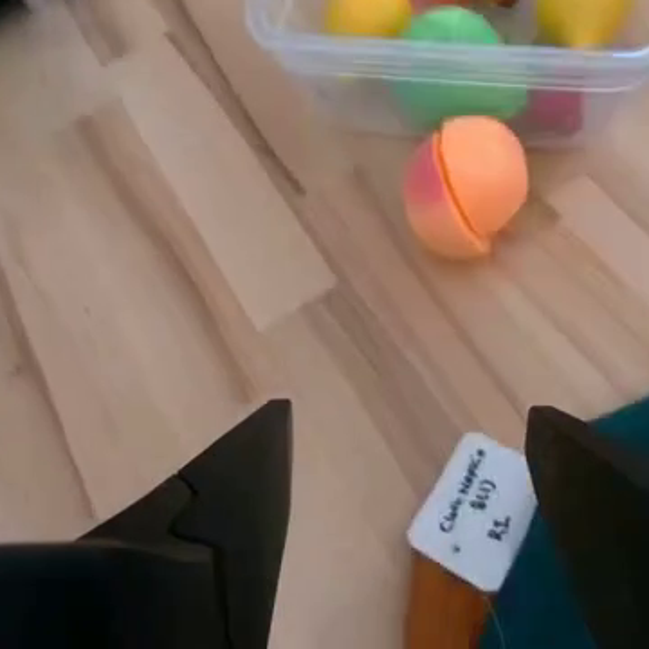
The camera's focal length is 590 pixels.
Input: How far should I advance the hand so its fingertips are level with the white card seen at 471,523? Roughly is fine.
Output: About 7 cm along the axis.
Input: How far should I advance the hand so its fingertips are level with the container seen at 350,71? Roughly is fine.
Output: About 16 cm along the axis.
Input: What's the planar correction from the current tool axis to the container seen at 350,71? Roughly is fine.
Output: Move 1 cm left and 7 cm up.
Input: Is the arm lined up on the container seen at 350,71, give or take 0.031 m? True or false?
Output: False
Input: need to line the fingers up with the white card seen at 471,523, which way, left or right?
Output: Right, I think.
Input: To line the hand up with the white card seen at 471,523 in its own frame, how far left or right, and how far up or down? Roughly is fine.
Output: Go 3 cm right and 8 cm down.
